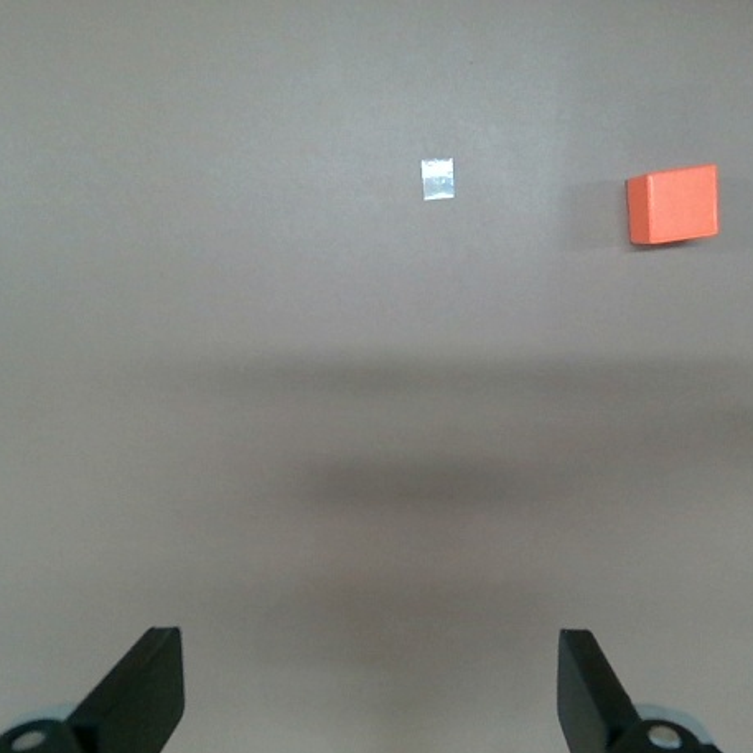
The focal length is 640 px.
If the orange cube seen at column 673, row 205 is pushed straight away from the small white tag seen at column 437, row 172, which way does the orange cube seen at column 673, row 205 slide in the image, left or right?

right

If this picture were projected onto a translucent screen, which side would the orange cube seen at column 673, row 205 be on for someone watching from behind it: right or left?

left

